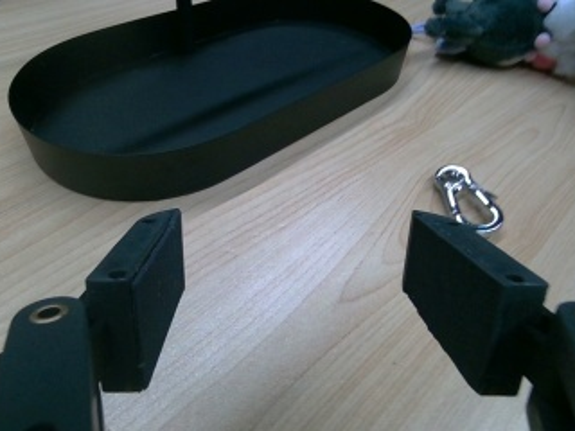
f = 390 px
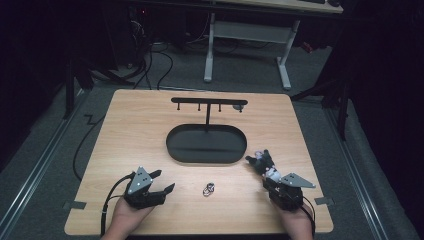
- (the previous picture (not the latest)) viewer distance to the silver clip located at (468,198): 219 millimetres.
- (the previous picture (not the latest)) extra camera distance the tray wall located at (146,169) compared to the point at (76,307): 119 millimetres.
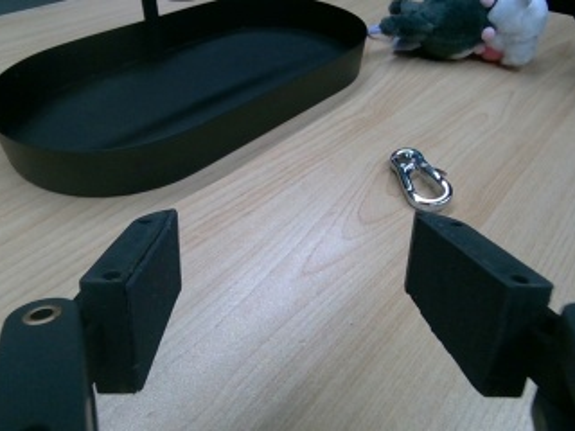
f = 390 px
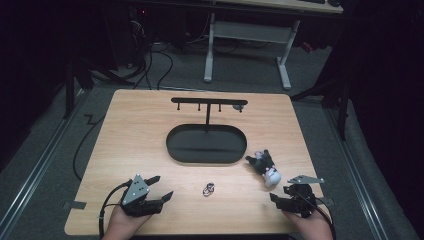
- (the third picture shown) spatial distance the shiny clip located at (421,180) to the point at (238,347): 145 millimetres.
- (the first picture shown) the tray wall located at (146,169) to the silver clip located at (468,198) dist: 170 millimetres.
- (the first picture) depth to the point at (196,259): 177 millimetres.
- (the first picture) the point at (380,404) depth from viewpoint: 141 millimetres.
